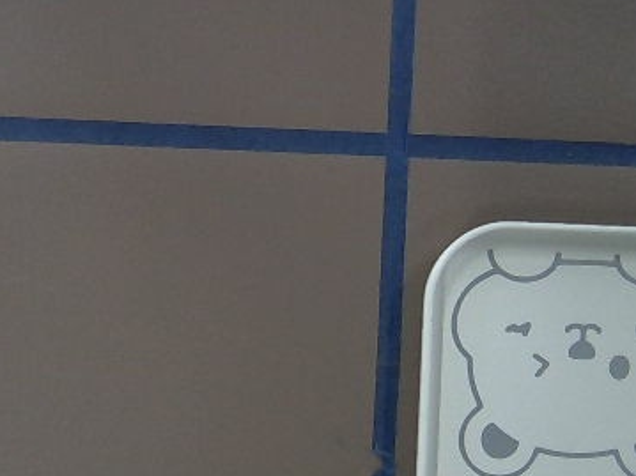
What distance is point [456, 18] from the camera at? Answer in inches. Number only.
14.2
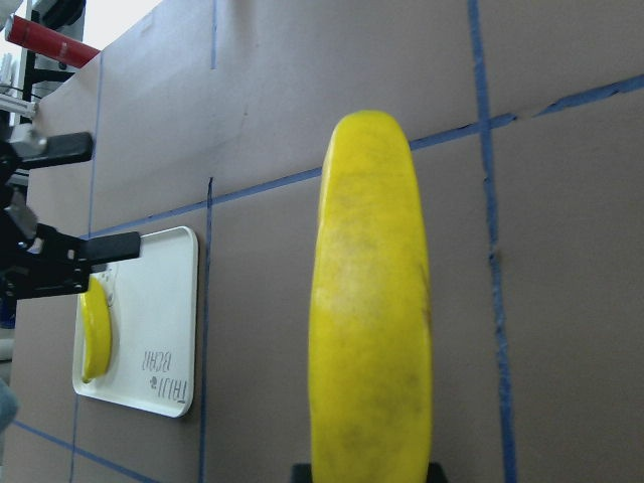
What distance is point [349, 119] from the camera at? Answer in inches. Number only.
6.3
